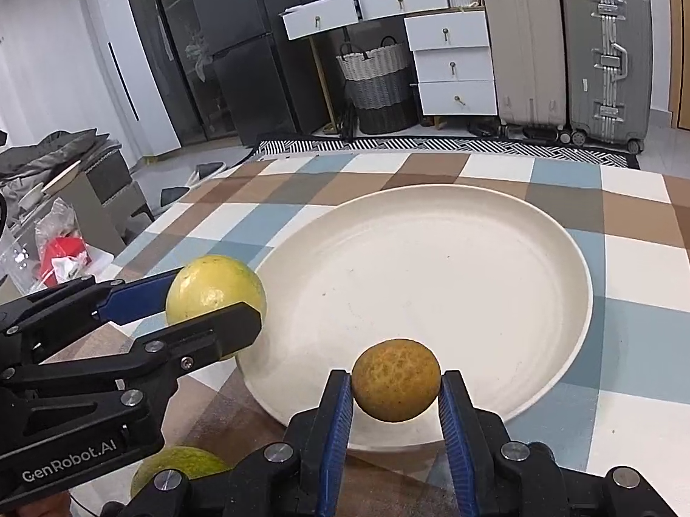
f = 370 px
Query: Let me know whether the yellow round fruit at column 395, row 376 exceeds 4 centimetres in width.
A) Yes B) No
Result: B
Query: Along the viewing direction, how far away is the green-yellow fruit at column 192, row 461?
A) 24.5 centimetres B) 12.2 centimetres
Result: B
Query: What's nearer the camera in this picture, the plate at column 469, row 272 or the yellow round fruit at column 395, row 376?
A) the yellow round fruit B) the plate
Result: A
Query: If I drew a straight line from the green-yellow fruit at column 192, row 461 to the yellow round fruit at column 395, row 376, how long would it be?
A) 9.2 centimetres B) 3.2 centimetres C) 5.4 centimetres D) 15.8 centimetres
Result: A
